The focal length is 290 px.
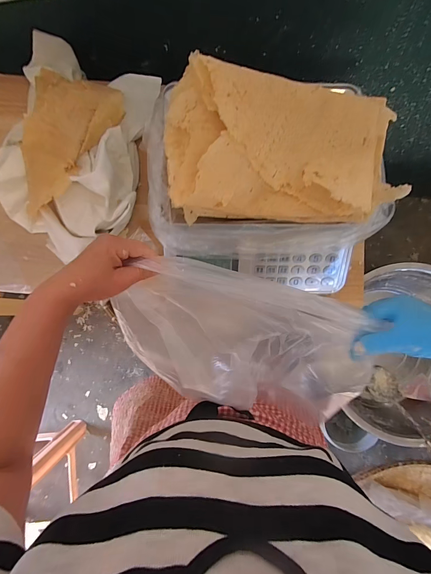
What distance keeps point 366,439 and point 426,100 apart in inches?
44.21

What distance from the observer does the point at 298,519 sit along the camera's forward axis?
0.224m

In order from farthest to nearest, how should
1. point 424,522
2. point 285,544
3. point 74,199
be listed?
point 424,522 > point 74,199 > point 285,544

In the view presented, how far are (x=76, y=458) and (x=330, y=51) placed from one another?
158.1cm

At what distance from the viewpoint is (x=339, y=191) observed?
0.345 m

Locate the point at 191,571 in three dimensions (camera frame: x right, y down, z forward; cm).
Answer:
(-1.5, 18.0, 18.3)

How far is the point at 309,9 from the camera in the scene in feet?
1.766

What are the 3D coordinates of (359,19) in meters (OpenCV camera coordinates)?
(0.277, -0.514, 0.555)

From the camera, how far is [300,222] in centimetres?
42.3

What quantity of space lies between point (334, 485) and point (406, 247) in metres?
1.469

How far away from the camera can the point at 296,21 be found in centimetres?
56.0

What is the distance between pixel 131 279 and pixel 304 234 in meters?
0.280

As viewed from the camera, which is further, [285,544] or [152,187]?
[152,187]

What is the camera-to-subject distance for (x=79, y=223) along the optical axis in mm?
514

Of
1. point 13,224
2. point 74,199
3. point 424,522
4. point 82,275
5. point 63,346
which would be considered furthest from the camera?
point 63,346

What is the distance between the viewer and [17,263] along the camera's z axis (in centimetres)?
58.1

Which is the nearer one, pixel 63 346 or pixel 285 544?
pixel 285 544

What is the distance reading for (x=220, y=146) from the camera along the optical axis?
370mm

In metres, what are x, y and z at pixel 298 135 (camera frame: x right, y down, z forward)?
(0.113, -0.207, 0.393)

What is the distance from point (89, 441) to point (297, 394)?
1219mm

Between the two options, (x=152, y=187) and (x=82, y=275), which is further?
(x=152, y=187)

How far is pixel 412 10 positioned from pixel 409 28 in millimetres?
42

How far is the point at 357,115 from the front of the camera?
1.273ft
